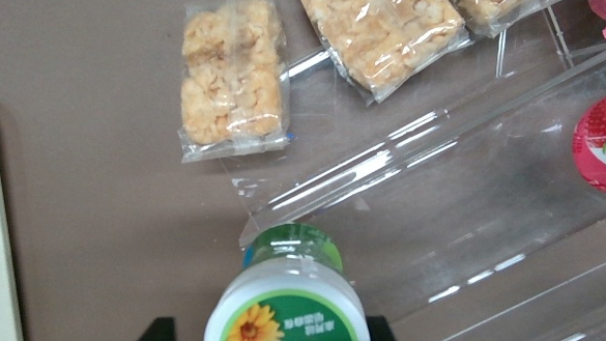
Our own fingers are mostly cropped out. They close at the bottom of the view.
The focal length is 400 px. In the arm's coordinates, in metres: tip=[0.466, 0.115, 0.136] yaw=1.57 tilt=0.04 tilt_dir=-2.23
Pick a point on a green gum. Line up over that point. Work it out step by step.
Green gum: pixel (287, 340)
Going straight down, the gripper lands at: (273, 326)
Error right in the picture ≈ 0.007 m
Error up in the picture ≈ 0.005 m (measured parallel to the ground, though from here the point appears below the landing spot)
Picture right, in the arm's axes = (cos(yaw), sin(yaw)) = (cos(1.57), sin(1.57)) = (0.001, 1.000)
Picture up, in the arm's axes = (-sin(yaw), cos(yaw)) = (-1.000, 0.001)
Move = error right × picture right + error up × picture up = 0.007 × (0.001, 1.000) + 0.005 × (-1.000, 0.001) = (-0.005, 0.007) m
New position = tip + move = (0.466, 0.115) + (-0.005, 0.007) = (0.461, 0.122) m
Distance to move = √((-0.005)² + 0.007²) = 0.009 m
Lined up already (within 0.02 m)? 0.009 < 0.02, so yes
